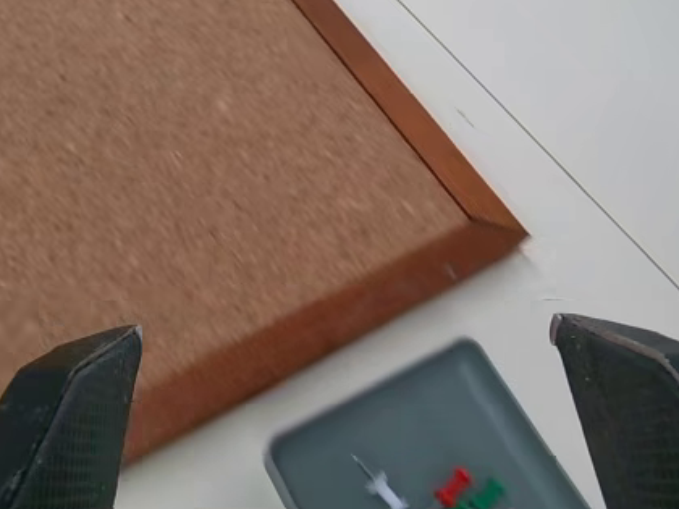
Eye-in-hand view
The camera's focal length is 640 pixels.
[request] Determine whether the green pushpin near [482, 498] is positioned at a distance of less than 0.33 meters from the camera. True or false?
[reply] True
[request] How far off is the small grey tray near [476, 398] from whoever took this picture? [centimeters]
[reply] Approximately 23.3 centimeters
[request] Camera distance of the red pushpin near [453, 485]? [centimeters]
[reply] Approximately 21.5 centimeters
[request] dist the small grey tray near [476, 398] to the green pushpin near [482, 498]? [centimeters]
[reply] Approximately 3.5 centimeters
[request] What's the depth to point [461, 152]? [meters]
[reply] Approximately 0.295 meters
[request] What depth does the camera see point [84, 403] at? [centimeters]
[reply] Approximately 7.2 centimeters
